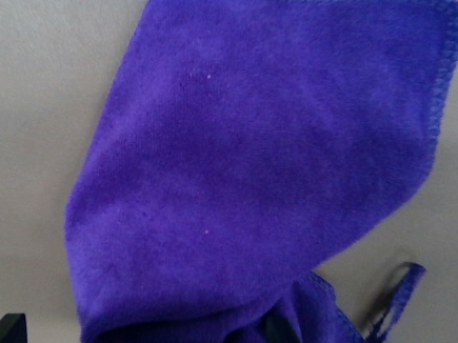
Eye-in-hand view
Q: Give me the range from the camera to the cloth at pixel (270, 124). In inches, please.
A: 6.6 inches.
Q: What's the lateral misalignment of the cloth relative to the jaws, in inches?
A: Right: 1.9 inches.
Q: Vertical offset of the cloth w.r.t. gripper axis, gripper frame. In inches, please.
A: Up: 3.1 inches.
